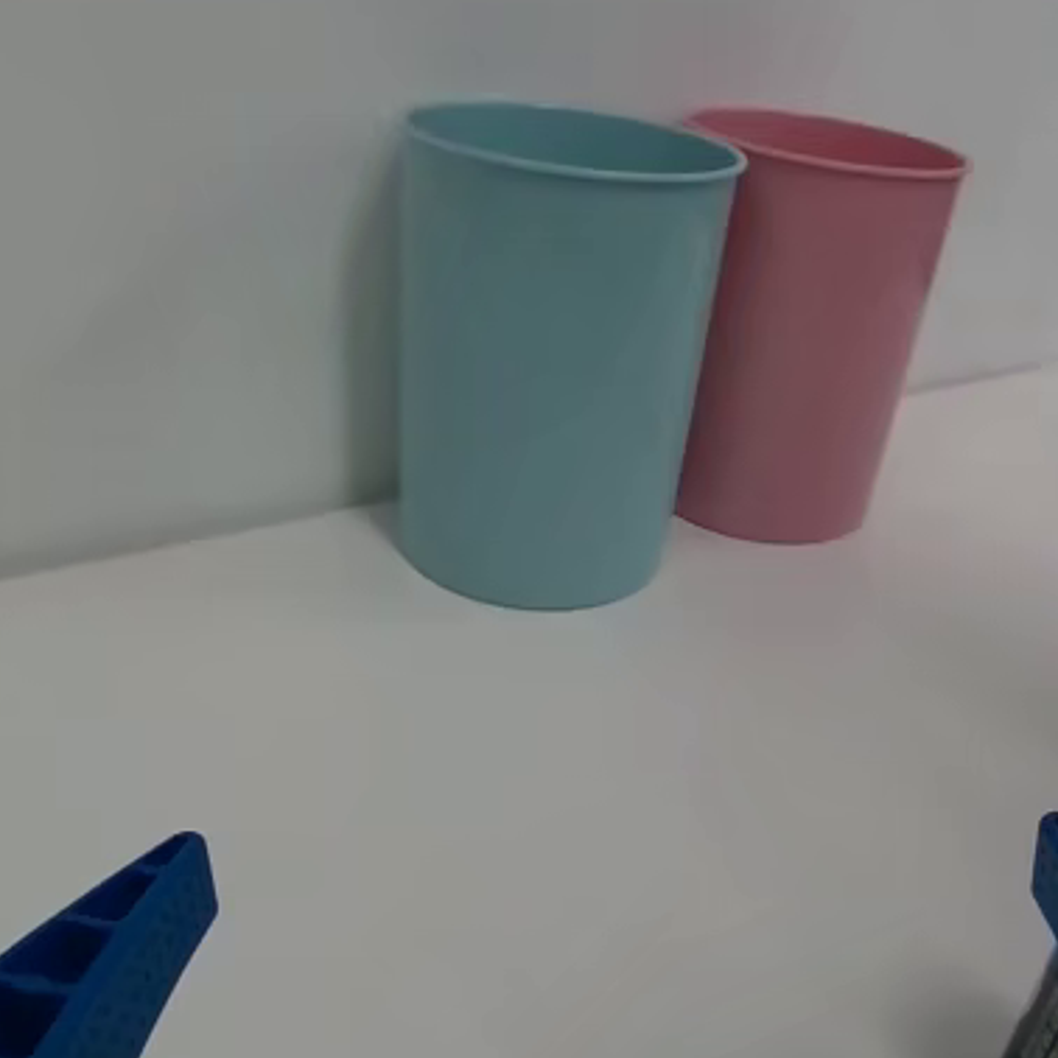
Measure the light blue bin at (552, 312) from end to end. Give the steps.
Real size ≈ 26.6 cm
Edge pixels: (489, 599), (581, 109)
Size in the image = sqrt((581 - 489)^2 + (599 - 109)^2) = 499 px
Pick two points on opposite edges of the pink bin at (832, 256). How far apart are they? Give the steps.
Real size ≈ 26.6 cm
Edge pixels: (816, 540), (829, 117)
Size in the image = sqrt((829 - 816)^2 + (540 - 117)^2) = 423 px
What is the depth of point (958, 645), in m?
0.595
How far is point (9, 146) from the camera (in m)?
0.459
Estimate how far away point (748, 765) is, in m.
0.488
